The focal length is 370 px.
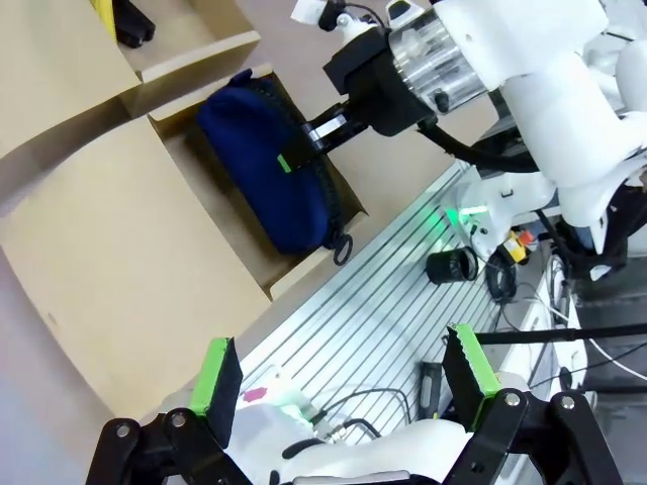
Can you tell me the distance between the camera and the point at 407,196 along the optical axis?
25.86 inches

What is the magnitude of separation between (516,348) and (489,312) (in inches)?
5.57

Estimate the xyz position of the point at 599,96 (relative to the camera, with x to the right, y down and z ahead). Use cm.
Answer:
(22.5, -12.3, 22.0)

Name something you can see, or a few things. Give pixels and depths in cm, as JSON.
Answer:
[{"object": "box", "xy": [120, 231], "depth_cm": 31.1}, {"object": "pouch", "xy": [267, 168], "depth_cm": 39.9}]

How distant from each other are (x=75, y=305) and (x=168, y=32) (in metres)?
0.402

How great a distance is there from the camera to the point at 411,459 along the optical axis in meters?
0.319

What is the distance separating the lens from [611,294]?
2.969m

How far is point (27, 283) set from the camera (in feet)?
0.843

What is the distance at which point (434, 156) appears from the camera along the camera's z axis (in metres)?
0.721

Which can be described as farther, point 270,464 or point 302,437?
point 302,437

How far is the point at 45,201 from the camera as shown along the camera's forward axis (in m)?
0.274

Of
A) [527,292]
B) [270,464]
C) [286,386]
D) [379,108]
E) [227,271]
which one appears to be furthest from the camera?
[527,292]

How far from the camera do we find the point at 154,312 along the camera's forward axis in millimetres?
316

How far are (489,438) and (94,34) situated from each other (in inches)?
18.46

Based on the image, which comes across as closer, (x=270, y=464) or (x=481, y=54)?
(x=481, y=54)

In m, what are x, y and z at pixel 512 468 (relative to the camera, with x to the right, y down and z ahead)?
(0.525, 0.615, 0.797)

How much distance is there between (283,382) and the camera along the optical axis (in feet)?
2.010

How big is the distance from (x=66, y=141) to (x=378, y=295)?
64.0 cm
